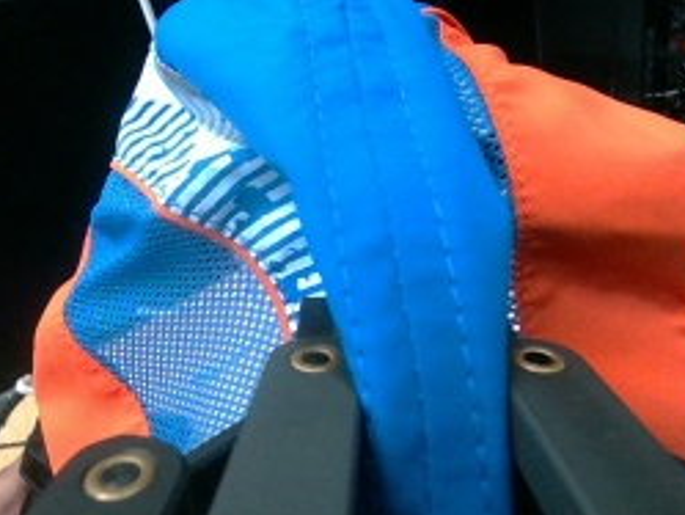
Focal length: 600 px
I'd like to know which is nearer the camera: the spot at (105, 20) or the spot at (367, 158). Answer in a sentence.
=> The spot at (367, 158) is closer to the camera.
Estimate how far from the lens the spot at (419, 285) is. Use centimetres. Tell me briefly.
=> Close to 7.6 cm.
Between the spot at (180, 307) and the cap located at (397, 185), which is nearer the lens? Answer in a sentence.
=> It's the cap located at (397, 185).
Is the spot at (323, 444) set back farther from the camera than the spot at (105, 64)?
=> Nope
